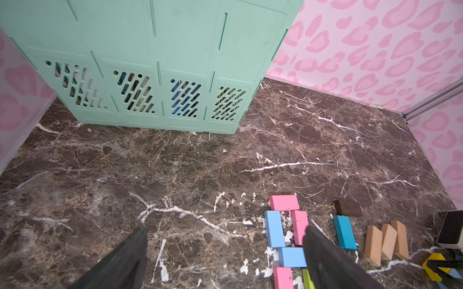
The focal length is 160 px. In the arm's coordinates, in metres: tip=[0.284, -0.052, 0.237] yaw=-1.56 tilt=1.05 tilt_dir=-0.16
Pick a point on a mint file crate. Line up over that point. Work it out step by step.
Mint file crate: at (164, 64)
Spot straight below the gripper: (188, 246)
Offset right in the image ≈ -0.075 m
Offset up in the image ≈ 0.207 m
Image right, in the arm's axes = (cos(yaw), sin(yaw)) = (cos(-1.56), sin(-1.56)) = (0.011, -1.000)
Image up, in the arm's axes = (-sin(yaw), cos(yaw)) = (1.000, 0.011)
Move = offset right × image right + offset up × image up = -0.075 × (0.011, -1.000) + 0.207 × (1.000, 0.011) = (0.206, 0.077) m
Goal = tip + move = (0.284, -0.052) + (0.206, 0.077) = (0.490, 0.025) m
Distance to move = √(0.206² + 0.077²) = 0.220 m
Lined up before the move (within 0.02 m)? 0.220 ≥ 0.02, so no
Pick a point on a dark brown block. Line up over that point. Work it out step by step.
Dark brown block: at (348, 208)
Spot straight below the gripper: (188, 246)
Offset right in the image ≈ 0.367 m
Offset up in the image ≈ 0.076 m
Image right, in the arm's axes = (cos(yaw), sin(yaw)) = (cos(-1.56), sin(-1.56)) = (0.011, -1.000)
Image up, in the arm's axes = (-sin(yaw), cos(yaw)) = (1.000, 0.011)
Move = offset right × image right + offset up × image up = 0.367 × (0.011, -1.000) + 0.076 × (1.000, 0.011) = (0.080, -0.366) m
Goal = tip + move = (0.284, -0.052) + (0.080, -0.366) = (0.364, -0.418) m
Distance to move = √(0.080² + (-0.366)²) = 0.375 m
Lined up before the move (within 0.02 m)? 0.375 ≥ 0.02, so no
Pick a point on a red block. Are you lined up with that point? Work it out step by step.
Red block: at (283, 202)
Spot straight below the gripper: (188, 246)
Offset right in the image ≈ 0.187 m
Offset up in the image ≈ 0.076 m
Image right, in the arm's axes = (cos(yaw), sin(yaw)) = (cos(-1.56), sin(-1.56)) = (0.011, -1.000)
Image up, in the arm's axes = (-sin(yaw), cos(yaw)) = (1.000, 0.011)
Move = offset right × image right + offset up × image up = 0.187 × (0.011, -1.000) + 0.076 × (1.000, 0.011) = (0.078, -0.186) m
Goal = tip + move = (0.284, -0.052) + (0.078, -0.186) = (0.362, -0.238) m
Distance to move = √(0.078² + (-0.186)²) = 0.202 m
Lined up (within 0.02 m)? 0.202 ≥ 0.02, so no
